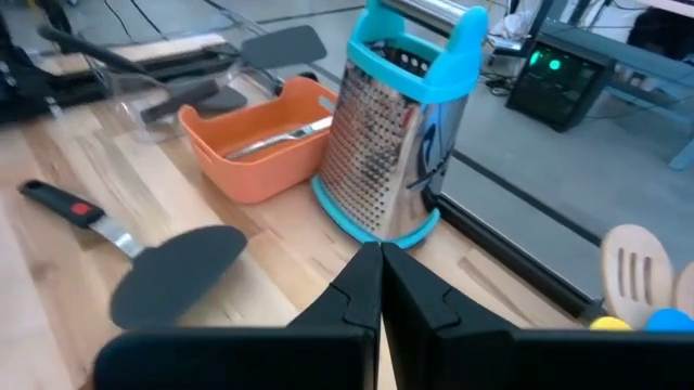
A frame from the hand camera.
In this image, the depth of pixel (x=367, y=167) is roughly 1.2 ft.
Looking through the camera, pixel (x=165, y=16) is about 9.5 ft away.
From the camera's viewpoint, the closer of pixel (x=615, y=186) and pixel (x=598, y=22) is pixel (x=615, y=186).
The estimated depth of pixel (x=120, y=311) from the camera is 1.0 ft.
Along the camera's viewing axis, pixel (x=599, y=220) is 6.1 ft out.
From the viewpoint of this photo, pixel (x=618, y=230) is 1.0 ft away.
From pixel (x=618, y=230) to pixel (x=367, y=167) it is 0.8 ft.
